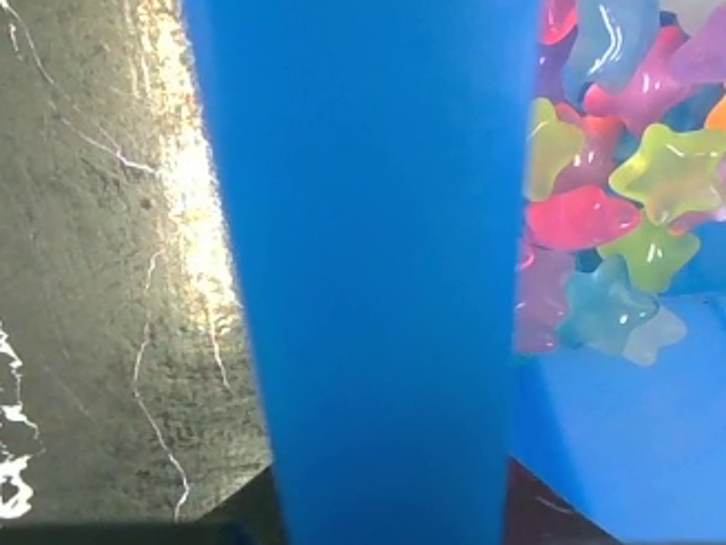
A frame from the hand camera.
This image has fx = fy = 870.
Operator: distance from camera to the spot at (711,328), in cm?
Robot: About 17.3 cm
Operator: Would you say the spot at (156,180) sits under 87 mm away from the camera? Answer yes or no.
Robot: No
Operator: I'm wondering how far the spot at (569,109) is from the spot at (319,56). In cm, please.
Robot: About 12.7 cm
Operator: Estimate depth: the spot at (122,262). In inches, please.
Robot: About 8.6 in
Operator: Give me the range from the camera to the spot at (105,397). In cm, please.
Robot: About 23.6 cm
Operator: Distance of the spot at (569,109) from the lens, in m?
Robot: About 0.152 m
